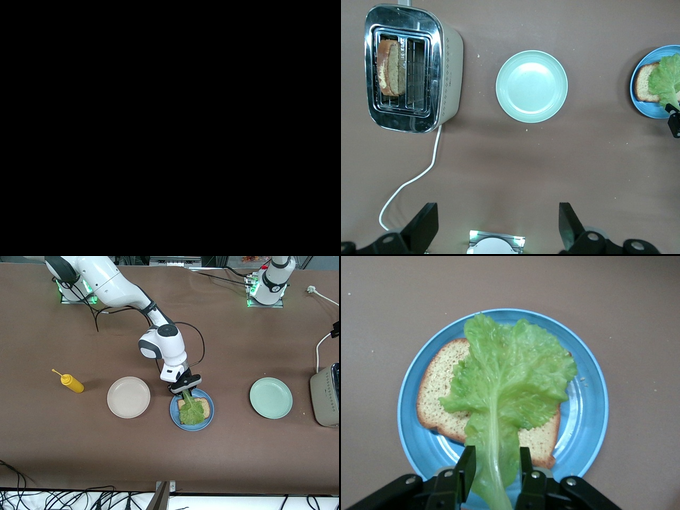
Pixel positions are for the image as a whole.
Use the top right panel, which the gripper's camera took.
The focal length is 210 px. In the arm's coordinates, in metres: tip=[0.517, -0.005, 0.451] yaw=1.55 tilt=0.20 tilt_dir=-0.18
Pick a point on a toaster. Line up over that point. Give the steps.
Toaster: at (449, 69)
Going straight down, the gripper lands at: (513, 107)
Error right in the image ≈ -0.137 m
Error up in the image ≈ 0.110 m
Image right, in the arm's axes = (cos(yaw), sin(yaw)) = (cos(1.55), sin(1.55)) = (0.021, 1.000)
Image up, in the arm's axes = (-sin(yaw), cos(yaw)) = (-1.000, 0.021)
Move = error right · image right + error up · image up = -0.137 · (0.021, 1.000) + 0.110 · (-1.000, 0.021) = (-0.113, -0.135) m
Target = tip + move = (0.517, -0.005) + (-0.113, -0.135) = (0.404, -0.140) m
Length of the move = √((-0.113)² + (-0.135)²) = 0.176 m
Lined up before moving (within 0.02 m)? 0.176 ≥ 0.02, so no
